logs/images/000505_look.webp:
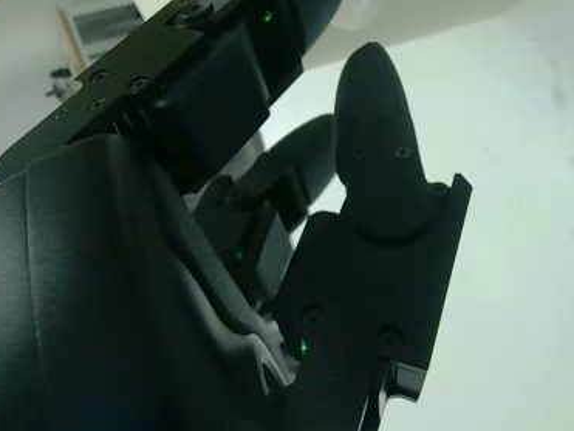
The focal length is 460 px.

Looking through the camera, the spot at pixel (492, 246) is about 289 mm away.
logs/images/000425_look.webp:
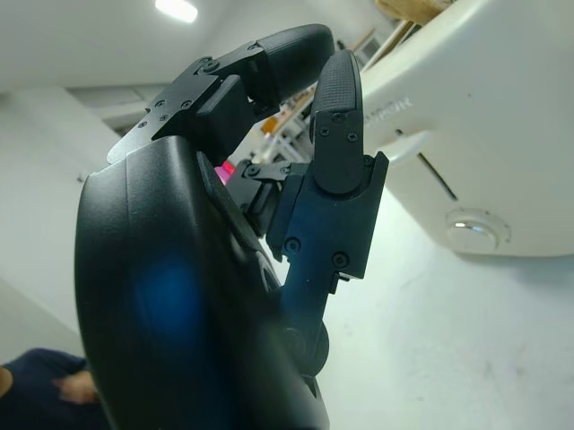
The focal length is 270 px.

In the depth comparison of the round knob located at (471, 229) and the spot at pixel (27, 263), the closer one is the round knob located at (471, 229).
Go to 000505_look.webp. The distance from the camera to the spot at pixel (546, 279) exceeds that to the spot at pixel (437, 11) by 85 mm.
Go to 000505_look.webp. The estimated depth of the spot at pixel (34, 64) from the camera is 3501 mm.
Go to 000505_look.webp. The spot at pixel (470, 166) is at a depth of 282 mm.
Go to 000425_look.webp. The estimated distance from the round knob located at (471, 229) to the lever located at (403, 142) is 76 mm.
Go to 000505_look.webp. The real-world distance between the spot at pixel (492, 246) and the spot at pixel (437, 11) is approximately 166 mm.
